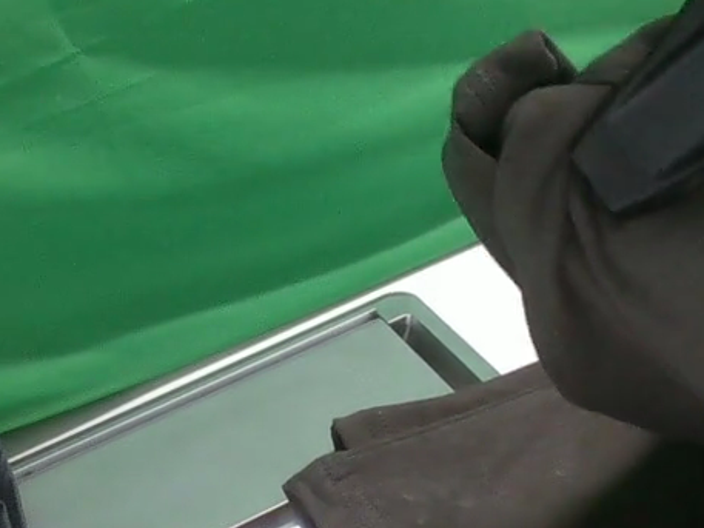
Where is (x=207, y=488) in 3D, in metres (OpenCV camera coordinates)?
(-0.060, 0.094, 0.573)

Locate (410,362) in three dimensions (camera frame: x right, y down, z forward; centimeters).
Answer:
(2.6, 4.4, 62.1)

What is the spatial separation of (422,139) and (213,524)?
0.211 meters

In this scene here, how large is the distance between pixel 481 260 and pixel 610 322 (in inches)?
11.54

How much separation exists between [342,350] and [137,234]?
0.108 meters

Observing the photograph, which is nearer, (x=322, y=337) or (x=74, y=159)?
(x=74, y=159)

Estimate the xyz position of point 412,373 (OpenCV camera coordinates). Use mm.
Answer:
(27, 49, 615)

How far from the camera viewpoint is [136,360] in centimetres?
62.8

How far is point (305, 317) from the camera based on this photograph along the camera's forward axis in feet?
2.169

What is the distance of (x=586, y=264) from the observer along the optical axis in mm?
380

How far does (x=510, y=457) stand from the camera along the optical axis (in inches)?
21.86

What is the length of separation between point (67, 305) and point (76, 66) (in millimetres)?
104

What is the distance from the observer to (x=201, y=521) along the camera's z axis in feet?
1.833

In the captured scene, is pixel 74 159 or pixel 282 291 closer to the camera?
pixel 74 159

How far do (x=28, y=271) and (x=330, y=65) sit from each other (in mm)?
159

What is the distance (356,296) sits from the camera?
670mm

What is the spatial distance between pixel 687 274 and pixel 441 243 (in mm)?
320

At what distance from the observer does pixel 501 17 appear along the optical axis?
651 mm

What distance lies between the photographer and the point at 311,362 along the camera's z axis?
632 millimetres

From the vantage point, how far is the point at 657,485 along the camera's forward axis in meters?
0.532
